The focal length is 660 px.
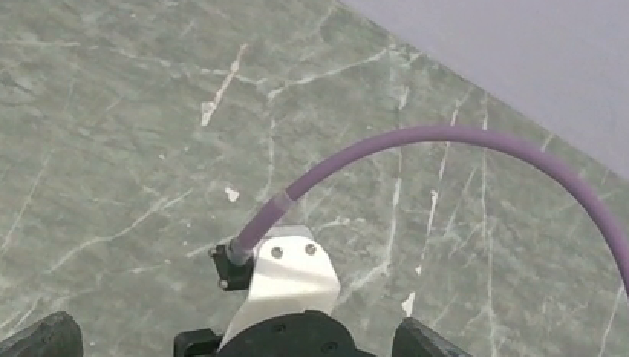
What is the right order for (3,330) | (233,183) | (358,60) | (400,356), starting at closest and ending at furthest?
(400,356)
(3,330)
(233,183)
(358,60)

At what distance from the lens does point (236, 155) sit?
560mm

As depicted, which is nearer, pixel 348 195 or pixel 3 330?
pixel 3 330

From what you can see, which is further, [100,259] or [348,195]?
[348,195]

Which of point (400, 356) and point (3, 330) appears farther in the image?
point (3, 330)

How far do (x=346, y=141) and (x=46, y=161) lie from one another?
10.63 inches

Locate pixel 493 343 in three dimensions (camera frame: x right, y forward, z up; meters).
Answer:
(0.160, 0.593, -0.149)

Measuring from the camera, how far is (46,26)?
53.3 cm

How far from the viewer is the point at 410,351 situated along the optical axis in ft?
0.427

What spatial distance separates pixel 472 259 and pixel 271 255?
346mm

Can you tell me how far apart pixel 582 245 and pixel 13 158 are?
1.834ft

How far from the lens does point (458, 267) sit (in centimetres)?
61.5

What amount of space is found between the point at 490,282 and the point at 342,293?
0.163m

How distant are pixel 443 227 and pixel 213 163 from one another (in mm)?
227

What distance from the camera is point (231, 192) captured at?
1.774ft

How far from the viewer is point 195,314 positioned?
1.563 ft

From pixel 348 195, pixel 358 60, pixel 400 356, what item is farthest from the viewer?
pixel 358 60

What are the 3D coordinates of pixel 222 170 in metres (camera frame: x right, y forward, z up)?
(-0.076, 0.546, 0.006)

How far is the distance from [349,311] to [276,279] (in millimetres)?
234

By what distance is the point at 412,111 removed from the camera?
683mm

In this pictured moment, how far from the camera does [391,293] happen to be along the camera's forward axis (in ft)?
1.861

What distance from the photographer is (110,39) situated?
21.90 inches

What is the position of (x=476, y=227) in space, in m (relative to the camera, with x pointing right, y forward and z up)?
(0.155, 0.648, -0.048)
